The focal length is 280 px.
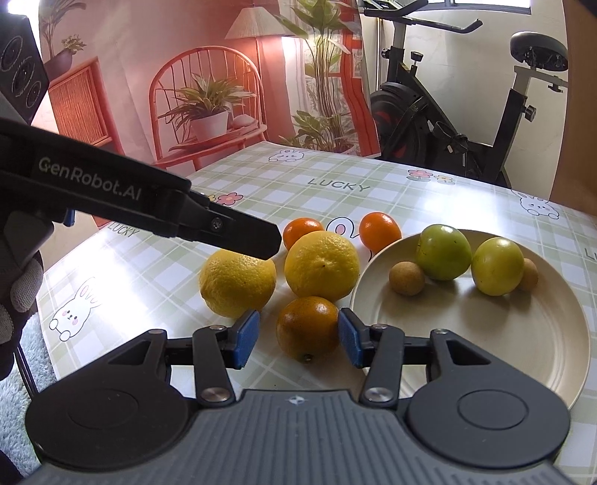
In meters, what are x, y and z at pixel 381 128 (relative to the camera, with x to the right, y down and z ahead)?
(0.399, -0.562, 1.196)

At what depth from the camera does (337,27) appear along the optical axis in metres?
0.866

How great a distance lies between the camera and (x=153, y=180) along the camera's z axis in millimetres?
70

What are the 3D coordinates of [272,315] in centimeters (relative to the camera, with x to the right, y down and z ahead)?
(-1.9, 5.4, 21.7)

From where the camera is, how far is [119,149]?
73.3cm

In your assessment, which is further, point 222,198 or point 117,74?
point 117,74

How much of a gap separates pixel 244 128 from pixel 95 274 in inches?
31.43

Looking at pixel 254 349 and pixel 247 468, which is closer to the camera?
pixel 247 468

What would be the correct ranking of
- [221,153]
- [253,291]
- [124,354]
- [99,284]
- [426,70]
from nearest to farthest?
[124,354] < [253,291] < [99,284] < [221,153] < [426,70]

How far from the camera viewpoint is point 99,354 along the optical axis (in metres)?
0.194

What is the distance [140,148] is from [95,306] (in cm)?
71.1

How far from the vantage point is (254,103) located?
910 millimetres

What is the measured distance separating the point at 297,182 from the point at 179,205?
1.166ft

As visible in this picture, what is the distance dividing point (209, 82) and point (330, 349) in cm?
92.5

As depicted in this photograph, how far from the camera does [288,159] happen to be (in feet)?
1.691

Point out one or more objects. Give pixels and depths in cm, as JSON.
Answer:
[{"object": "cream plate", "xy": [485, 336], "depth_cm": 16.1}, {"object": "dark orange", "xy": [308, 328], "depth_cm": 14.1}]

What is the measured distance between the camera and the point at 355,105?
1108 mm

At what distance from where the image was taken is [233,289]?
0.186 meters
